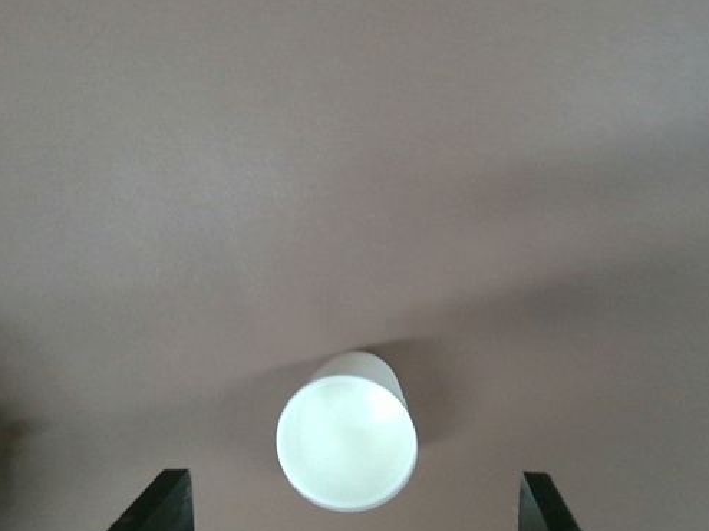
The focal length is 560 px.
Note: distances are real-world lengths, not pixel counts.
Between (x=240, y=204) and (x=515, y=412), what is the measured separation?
0.233 metres

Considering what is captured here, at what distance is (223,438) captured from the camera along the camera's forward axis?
39.1 centimetres

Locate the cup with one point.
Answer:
(348, 432)

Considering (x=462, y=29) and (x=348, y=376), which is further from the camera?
(x=462, y=29)

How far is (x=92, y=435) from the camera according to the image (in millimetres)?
397

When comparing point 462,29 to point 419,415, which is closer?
point 462,29

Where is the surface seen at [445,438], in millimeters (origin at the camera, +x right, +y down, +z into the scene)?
(64, 121, 381)

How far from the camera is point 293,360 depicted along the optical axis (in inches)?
14.97

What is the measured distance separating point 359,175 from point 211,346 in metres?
0.152

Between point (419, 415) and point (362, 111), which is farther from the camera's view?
point (419, 415)

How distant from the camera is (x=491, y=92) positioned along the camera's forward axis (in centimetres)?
34.8

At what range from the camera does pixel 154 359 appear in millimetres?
386

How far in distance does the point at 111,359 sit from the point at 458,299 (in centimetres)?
24.0

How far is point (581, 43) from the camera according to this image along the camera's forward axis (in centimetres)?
34.0

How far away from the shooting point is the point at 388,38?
34.8 cm

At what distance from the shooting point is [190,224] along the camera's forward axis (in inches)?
14.65

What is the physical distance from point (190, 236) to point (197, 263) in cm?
1.8

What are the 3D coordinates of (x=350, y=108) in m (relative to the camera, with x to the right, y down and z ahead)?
(-0.002, -0.098, 0.355)
